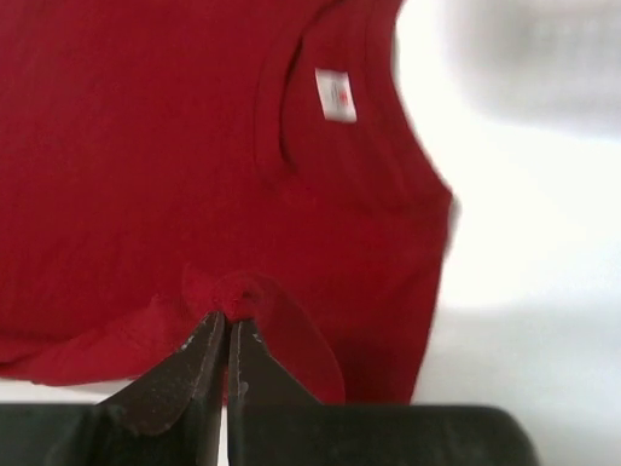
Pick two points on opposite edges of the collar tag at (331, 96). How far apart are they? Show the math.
Physical size ≈ 1.9 cm
Edges: (320, 99), (351, 92)
Size in pixels = √((351 - 320)² + (99 - 92)²) = 32 px
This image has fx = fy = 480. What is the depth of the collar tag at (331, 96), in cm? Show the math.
Depth = focal length × physical size / size in pixels = 480 × 1.9 / 32 = 28.5 cm
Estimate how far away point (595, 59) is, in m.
0.222
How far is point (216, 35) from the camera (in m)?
0.333
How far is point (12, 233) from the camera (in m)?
0.444
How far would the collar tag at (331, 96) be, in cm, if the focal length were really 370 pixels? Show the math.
Depth = focal length × physical size / size in pixels = 370 × 1.9 / 32 = 22.0 cm
